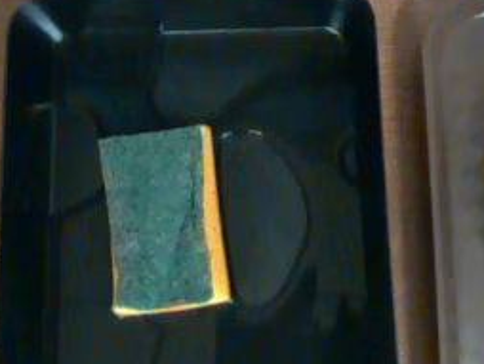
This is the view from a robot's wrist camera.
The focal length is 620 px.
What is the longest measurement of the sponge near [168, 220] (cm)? Approximately 9.0 cm.
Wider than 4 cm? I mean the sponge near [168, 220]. yes
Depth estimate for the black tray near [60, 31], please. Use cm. Depth: 34.5 cm.
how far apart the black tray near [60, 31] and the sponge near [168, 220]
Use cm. About 13.0 cm.
